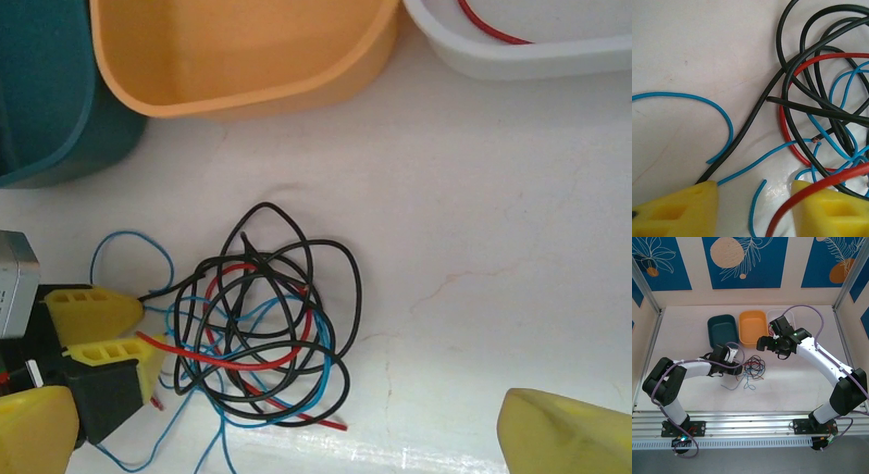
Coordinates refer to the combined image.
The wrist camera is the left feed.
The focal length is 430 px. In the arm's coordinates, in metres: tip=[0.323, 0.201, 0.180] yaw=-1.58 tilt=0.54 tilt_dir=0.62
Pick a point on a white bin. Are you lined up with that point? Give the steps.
White bin: at (524, 57)
Going straight down, the gripper lands at: (381, 306)
Gap right in the image ≈ 0.060 m
Gap up in the image ≈ 0.110 m
Image right, in the arm's axes = (cos(yaw), sin(yaw)) = (cos(-1.58), sin(-1.58)) = (-0.009, -1.000)
Image up, in the arm's axes = (-sin(yaw), cos(yaw)) = (1.000, -0.009)
Move = gap right * image right + gap up * image up = 0.060 * (-0.009, -1.000) + 0.110 * (1.000, -0.009) = (0.109, -0.061) m
New position = tip + move = (0.323, 0.201) + (0.109, -0.061) = (0.432, 0.140) m
Length of the move = sqrt(0.109^2 + (-0.061)^2) = 0.125 m
Lined up (within 0.02 m)? 0.125 >= 0.02, so no
